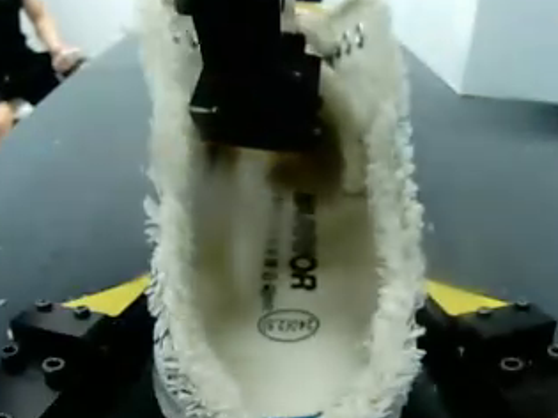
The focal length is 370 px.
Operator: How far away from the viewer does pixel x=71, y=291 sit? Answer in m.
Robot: 0.135 meters.
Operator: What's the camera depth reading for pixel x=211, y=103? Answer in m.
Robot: 0.102 meters.
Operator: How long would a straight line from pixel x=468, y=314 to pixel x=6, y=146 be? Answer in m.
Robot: 0.292 meters.
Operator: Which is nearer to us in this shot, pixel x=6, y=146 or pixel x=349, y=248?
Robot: Pixel x=349, y=248.
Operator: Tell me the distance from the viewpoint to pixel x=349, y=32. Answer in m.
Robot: 0.113 meters.
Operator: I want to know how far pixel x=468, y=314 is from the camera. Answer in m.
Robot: 0.086 meters.
